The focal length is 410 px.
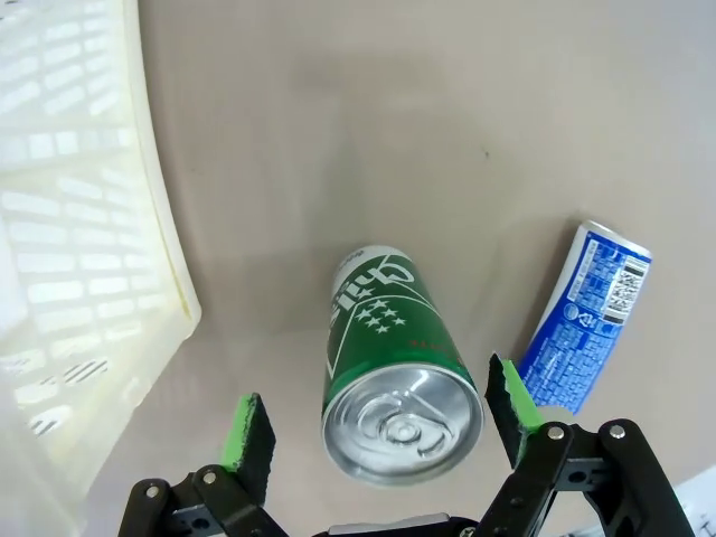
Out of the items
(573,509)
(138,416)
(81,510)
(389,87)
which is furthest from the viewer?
(573,509)

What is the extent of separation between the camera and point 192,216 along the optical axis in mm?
230

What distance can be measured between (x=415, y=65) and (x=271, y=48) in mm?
81

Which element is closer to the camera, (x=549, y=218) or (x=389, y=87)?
(x=389, y=87)

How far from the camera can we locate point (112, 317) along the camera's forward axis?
161 millimetres

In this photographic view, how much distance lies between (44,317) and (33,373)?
22mm

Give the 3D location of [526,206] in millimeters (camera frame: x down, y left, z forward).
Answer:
(-42, -102, 232)

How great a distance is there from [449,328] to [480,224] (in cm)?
7.0

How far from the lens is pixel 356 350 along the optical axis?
12.9cm

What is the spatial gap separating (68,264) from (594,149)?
0.290 meters

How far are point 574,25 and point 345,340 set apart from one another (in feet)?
0.761

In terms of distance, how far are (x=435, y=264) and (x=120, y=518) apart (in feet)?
1.383

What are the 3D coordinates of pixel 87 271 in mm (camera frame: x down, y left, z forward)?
(-1, 116, 147)

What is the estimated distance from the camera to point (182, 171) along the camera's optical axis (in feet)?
0.724

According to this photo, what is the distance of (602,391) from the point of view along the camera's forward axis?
0.283 metres

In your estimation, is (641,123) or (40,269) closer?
(40,269)

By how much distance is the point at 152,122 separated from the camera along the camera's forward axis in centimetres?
21.0

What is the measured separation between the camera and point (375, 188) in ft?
0.747

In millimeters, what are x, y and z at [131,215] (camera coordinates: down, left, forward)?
(-31, 120, 189)

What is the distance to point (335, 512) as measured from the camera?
1.048 feet

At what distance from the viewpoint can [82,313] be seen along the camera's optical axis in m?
0.139

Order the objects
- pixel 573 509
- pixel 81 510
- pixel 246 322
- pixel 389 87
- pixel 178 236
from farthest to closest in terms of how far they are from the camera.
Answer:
1. pixel 573 509
2. pixel 246 322
3. pixel 178 236
4. pixel 389 87
5. pixel 81 510

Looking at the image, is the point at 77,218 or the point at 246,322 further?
the point at 246,322
